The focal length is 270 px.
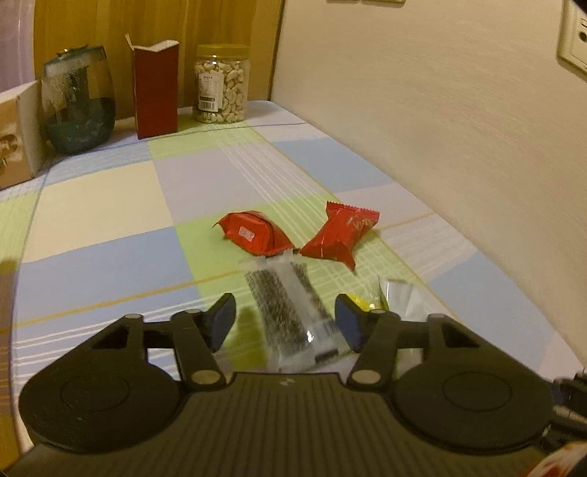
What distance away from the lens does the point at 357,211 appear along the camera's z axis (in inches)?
9.30

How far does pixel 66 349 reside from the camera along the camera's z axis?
12.9 centimetres

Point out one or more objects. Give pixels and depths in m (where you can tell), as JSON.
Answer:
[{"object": "dark seeded bar", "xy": [279, 294], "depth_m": 0.171}, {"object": "white box", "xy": [18, 136]}, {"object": "checked tablecloth", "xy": [110, 206], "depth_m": 0.245}, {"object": "open red carton", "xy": [156, 92], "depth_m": 0.330}, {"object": "wall", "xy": [459, 128], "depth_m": 0.258}, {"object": "silver wrapper", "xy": [398, 297], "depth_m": 0.183}]

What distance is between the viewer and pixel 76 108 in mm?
279

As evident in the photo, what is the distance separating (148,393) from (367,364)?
0.056 m

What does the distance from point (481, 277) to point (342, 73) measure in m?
0.362

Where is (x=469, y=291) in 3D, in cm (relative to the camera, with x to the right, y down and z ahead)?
(17.7, 5.8, 21.7)

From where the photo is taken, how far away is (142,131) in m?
0.359

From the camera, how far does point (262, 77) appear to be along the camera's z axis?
0.537 meters

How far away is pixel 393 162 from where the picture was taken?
1.186 feet

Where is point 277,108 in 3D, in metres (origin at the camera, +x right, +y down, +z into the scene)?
(-0.017, -0.260, 0.537)

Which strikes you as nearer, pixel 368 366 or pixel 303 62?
pixel 368 366

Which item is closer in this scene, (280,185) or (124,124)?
(280,185)

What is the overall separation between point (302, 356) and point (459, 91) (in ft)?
1.041

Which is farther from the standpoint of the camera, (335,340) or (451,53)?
(451,53)

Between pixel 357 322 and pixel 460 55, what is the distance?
1.037 ft

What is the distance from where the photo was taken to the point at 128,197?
0.849ft

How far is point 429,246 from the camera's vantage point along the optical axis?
261 mm
